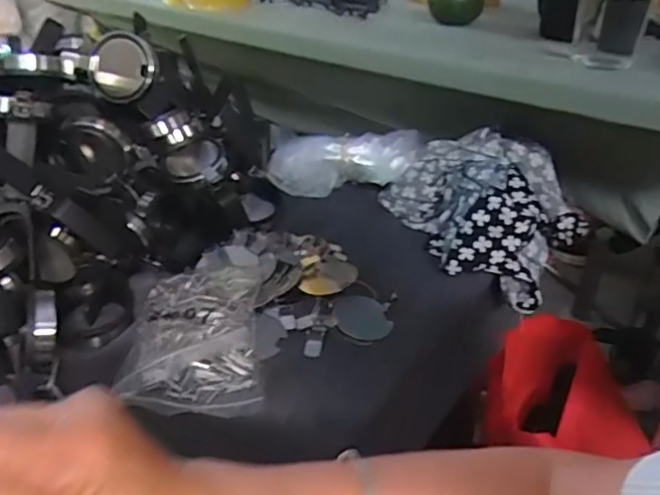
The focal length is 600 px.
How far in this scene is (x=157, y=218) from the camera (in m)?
0.64

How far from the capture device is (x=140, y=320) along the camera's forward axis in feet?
1.68

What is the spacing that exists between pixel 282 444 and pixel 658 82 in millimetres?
499

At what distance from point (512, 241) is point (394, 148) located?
0.20 meters

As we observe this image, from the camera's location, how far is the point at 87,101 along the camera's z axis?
60.9 cm

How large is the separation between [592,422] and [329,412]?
458mm

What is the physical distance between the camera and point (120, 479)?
24.9 cm

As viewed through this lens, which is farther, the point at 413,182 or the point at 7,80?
the point at 413,182

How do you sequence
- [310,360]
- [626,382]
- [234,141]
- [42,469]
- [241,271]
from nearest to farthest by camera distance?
1. [42,469]
2. [310,360]
3. [241,271]
4. [234,141]
5. [626,382]

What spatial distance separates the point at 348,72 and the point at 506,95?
0.22 metres

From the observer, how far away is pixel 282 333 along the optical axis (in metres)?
0.53

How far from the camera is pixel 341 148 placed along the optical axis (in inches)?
29.47

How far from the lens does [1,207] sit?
1.672 feet

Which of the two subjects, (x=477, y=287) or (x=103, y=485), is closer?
(x=103, y=485)

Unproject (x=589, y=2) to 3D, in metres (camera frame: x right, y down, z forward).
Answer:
(0.280, -0.264, 0.645)

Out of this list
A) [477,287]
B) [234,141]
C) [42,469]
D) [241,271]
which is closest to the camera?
[42,469]

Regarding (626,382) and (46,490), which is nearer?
(46,490)

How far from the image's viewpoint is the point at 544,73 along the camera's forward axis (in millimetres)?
628

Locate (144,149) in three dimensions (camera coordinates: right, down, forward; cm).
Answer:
(-19.8, -10.4, 63.9)

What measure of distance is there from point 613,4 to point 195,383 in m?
0.55

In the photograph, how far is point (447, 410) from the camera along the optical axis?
0.69 metres

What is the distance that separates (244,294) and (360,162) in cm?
27.5

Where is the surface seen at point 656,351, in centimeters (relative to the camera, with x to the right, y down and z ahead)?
(52.2, 16.6, 95.7)
